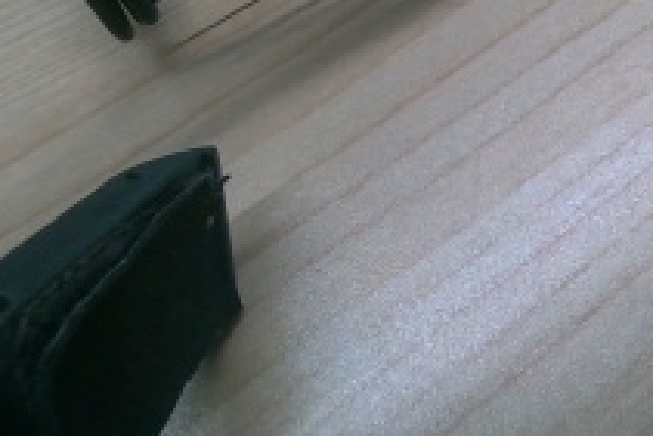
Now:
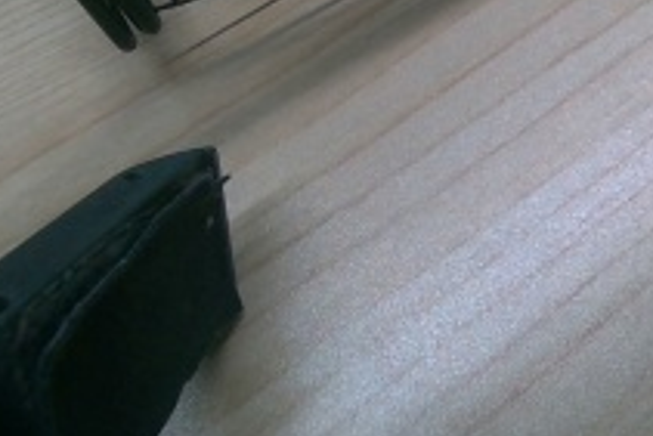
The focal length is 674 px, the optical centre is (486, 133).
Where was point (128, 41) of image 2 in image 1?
[125, 32]
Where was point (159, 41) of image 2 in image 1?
[156, 32]
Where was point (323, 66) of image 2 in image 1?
[320, 57]
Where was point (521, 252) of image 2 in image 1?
[516, 239]
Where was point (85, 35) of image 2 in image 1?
[83, 27]
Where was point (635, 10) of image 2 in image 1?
[630, 1]
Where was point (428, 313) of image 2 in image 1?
[424, 300]
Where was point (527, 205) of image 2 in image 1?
[522, 193]
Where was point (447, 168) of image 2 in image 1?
[443, 157]
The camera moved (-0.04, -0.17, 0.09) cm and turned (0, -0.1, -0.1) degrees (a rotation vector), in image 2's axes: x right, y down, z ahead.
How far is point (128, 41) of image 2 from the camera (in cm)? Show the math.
In image 1: (125, 32)
Lens distortion: small
Without the rotation = (125, 32) rotated by (0, 0.1, 0.1) degrees = (127, 31)
Shift in y = 31 - 41 = -10 px
Pixels from centre = 31 - 133 = -102 px
Depth = (focal length * move down - pixels from centre * move ahead) / shift = (674 * (-0.17) - (-102) * 0.09) / (-10) = (-114.58 - (-9.18)) / (-10) = -105.4 / (-10) = 10.5 cm
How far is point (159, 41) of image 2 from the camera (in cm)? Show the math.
In image 1: (156, 32)
Lens distortion: small
Without the rotation = (156, 32) rotated by (0, 0.1, 0.1) degrees = (158, 32)
Shift in y = 32 - 41 = -9 px, too small to triangulate
Depth ~ 11.8 cm
